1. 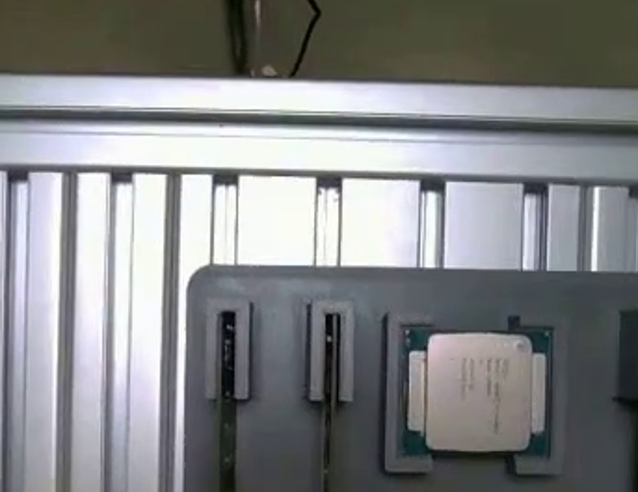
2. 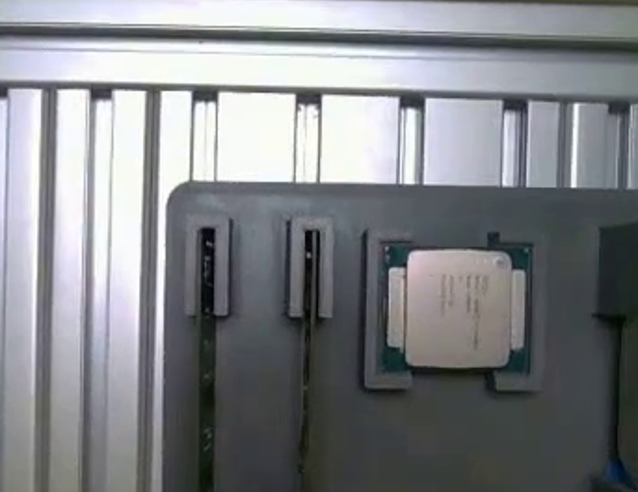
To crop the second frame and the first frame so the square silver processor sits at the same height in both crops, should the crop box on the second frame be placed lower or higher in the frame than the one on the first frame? higher
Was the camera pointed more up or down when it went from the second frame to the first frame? up
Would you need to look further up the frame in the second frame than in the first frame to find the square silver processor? yes
